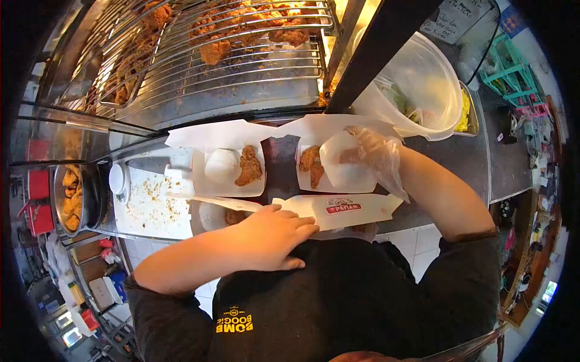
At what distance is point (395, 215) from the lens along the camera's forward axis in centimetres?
41.6

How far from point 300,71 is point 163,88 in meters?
0.344

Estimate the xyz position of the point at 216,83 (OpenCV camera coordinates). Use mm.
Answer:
(-163, -224, 341)

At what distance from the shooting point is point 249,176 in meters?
0.432

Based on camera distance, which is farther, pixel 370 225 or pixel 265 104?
pixel 370 225

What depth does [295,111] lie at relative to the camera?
0.338 metres

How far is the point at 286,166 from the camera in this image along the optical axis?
0.470 meters

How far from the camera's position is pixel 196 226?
0.430 m

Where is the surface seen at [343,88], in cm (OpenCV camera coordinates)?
(9.1, -16.6, 27.5)

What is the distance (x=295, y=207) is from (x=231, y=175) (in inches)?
7.53

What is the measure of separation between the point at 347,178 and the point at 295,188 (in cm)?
18.6

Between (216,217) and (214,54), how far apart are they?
365mm

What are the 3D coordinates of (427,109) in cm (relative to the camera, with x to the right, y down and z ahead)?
(41.6, -23.1, 41.4)

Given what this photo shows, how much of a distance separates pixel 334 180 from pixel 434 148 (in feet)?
1.298

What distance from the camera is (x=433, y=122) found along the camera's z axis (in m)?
0.320

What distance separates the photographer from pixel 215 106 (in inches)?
13.48

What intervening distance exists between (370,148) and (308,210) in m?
0.165

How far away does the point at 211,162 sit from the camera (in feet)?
1.422

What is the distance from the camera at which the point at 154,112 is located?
1.131 feet
